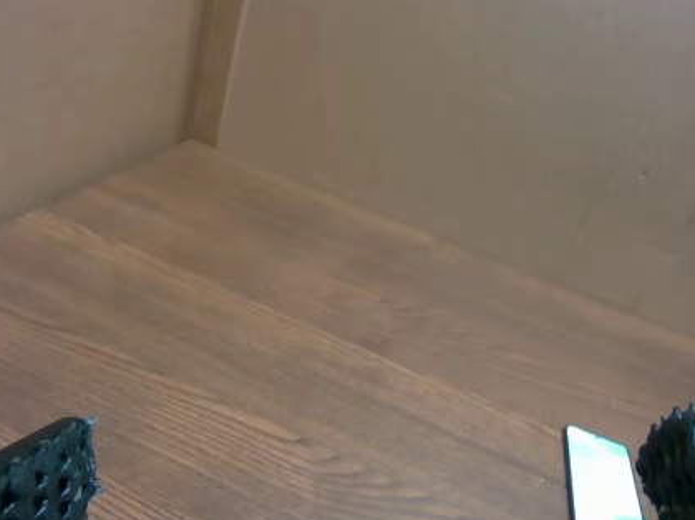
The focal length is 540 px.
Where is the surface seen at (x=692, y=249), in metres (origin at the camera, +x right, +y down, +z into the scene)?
(0.557, -0.017, 0.856)

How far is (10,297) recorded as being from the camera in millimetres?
574

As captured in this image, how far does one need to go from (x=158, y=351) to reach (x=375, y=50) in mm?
591

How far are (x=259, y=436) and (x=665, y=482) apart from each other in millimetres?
471

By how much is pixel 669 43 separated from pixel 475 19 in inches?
10.93

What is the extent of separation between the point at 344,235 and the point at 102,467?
1.710 feet

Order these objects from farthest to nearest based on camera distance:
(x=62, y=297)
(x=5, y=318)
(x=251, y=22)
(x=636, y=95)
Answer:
1. (x=251, y=22)
2. (x=636, y=95)
3. (x=62, y=297)
4. (x=5, y=318)

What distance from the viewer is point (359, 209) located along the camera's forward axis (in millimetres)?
976

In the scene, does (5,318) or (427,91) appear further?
(427,91)

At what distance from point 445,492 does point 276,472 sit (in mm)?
163

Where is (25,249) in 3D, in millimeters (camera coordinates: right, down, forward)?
(-383, -13, 643)

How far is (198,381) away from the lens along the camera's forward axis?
54.6 cm

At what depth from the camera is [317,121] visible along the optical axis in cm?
95.6

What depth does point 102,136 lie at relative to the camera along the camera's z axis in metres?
0.81

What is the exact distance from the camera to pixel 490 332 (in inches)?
29.91

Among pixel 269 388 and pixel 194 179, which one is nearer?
pixel 269 388

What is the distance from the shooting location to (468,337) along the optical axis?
73.7 cm

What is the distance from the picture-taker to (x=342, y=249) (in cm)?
84.1

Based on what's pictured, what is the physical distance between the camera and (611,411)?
681mm

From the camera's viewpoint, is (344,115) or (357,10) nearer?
(357,10)

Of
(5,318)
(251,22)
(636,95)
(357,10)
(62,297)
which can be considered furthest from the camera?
(251,22)

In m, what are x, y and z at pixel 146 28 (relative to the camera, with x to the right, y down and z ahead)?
(-0.303, -0.350, 0.814)

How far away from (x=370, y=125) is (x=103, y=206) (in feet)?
1.47
